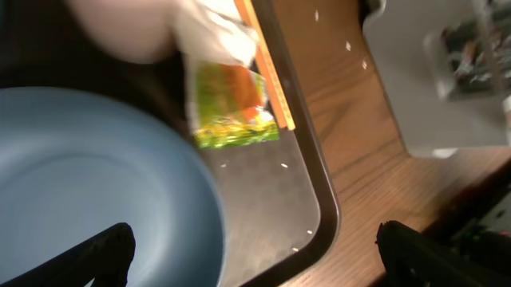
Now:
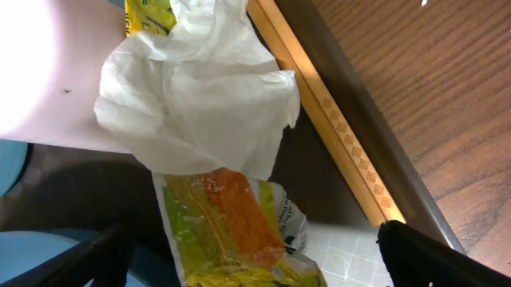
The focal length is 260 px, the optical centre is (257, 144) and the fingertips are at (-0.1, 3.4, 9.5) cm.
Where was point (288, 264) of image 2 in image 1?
[261, 117]
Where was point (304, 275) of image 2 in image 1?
[268, 124]
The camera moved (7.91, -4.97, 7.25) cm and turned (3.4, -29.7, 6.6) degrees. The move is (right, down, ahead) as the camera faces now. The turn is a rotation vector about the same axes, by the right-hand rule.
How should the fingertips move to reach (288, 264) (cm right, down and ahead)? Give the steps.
In image 1: (261, 117)
Lens distortion: small
Corrected for the turn = (261, 117) rotated by (-3.4, 29.7, -6.6) degrees = (407, 121)
Parallax in y = 121 - 264 = -143 px
Pixels from centre = 121 - 144 = -23 px
Depth = (focal length * move down - pixels from centre * move ahead) / parallax = (260 * (-4.97) - (-23) * 7.25) / (-143) = (-1292.2 - (-166.75)) / (-143) = -1125.45 / (-143) = 7.9 cm
Right of the camera = (x - centre x) * depth / focal length = (288 - 257) * 7.9 / 260 = 0.9 cm
Down from the camera = (y - centre y) * depth / focal length = (264 - 144) * 7.9 / 260 = 3.6 cm
Offset = (right, down, depth) - fingertips = (0.9, 3.6, 7.9) - (-0.1, 3.4, 9.5) = (1.0, 0.2, -1.6) cm
Between the fingers? yes
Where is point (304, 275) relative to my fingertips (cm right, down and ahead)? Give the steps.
In image 1: (268, 124)
Lens distortion: small
Corrected for the turn = (268, 124) rotated by (-3.4, 29.7, -6.6) degrees = (418, 127)
Parallax in y = 127 - 275 = -148 px
Pixels from centre = 127 - 144 = -17 px
Depth = (focal length * move down - pixels from centre * move ahead) / parallax = (260 * (-4.97) - (-17) * 7.25) / (-148) = (-1292.2 - (-123.25)) / (-148) = -1168.95 / (-148) = 7.9 cm
Right of the camera = (x - centre x) * depth / focal length = (304 - 257) * 7.9 / 260 = 1.4 cm
Down from the camera = (y - centre y) * depth / focal length = (275 - 144) * 7.9 / 260 = 4.0 cm
Offset = (right, down, depth) - fingertips = (1.4, 4.0, 7.9) - (-0.1, 3.4, 9.5) = (1.5, 0.6, -1.6) cm
Between the fingers? yes
